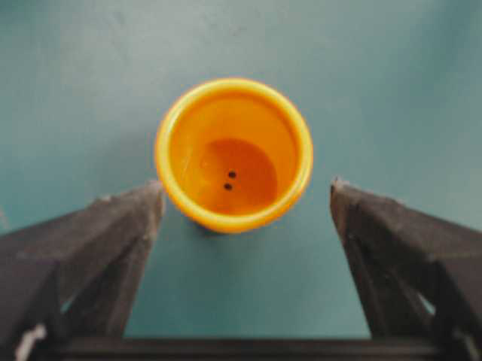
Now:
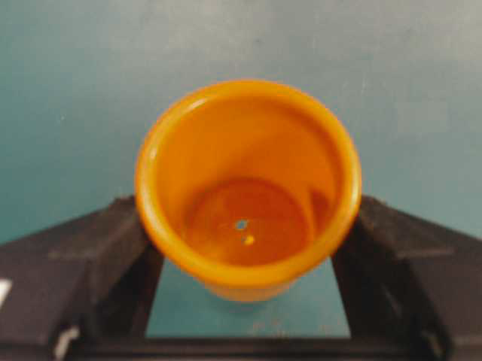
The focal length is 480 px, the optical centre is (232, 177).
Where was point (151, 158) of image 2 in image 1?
moved
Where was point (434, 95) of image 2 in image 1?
out of view
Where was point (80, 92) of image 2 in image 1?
out of view
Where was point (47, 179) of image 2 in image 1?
out of view
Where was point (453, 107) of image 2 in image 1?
out of view
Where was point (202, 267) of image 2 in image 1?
moved
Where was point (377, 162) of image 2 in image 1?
out of view
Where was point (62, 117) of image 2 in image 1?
out of view
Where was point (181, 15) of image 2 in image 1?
out of view
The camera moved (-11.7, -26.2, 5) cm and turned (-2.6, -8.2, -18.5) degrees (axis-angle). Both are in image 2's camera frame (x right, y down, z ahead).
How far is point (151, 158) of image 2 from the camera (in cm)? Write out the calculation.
In image 1: it moved, so can't triangulate
Depth ≈ 11.7 cm
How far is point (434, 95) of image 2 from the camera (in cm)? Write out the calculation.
In image 1: out of view, so can't triangulate
Depth ≈ 26.1 cm
